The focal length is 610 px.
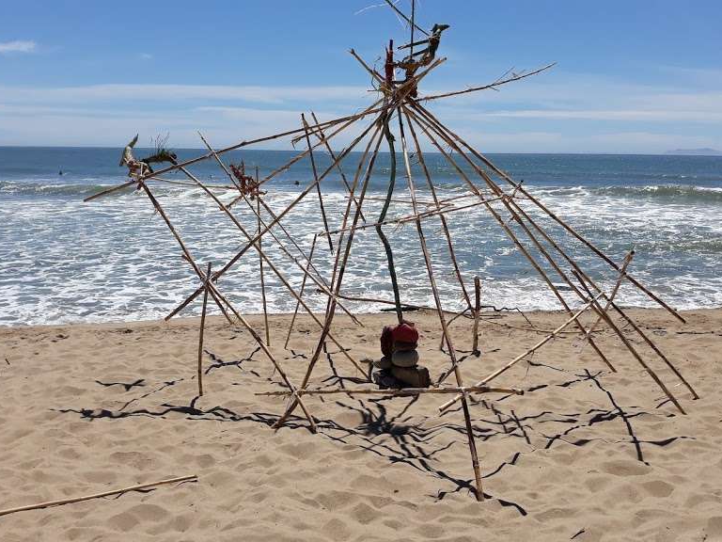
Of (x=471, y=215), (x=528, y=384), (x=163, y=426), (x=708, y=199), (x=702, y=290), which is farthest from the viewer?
(x=708, y=199)

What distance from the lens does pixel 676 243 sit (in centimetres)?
1213

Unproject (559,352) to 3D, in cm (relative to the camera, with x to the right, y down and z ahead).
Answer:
(176, 72, 533)

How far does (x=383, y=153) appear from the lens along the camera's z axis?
54.2 metres

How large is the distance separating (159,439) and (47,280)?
5878 mm

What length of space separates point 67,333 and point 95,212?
11.3 meters

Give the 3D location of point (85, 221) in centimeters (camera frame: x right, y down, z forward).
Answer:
(-644, -115, 1448)

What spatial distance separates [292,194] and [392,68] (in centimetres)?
1868

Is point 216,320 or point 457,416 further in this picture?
point 216,320

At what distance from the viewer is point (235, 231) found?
1364 cm

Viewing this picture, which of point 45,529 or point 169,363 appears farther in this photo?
point 169,363

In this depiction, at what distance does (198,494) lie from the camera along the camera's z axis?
3.02 metres

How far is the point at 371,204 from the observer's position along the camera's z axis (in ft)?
61.8

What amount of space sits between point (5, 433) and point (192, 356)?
5.47 ft

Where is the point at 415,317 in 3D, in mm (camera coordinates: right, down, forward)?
(634, 534, 6987)

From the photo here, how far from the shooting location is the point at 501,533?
2678mm

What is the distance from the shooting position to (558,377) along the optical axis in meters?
4.66

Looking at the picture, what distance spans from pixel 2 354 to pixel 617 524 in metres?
5.01

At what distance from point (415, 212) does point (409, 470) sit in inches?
54.1

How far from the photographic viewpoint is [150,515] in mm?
2848

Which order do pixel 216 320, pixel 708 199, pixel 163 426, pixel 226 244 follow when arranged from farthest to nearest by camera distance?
pixel 708 199, pixel 226 244, pixel 216 320, pixel 163 426

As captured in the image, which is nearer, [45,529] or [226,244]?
[45,529]

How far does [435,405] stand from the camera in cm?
417
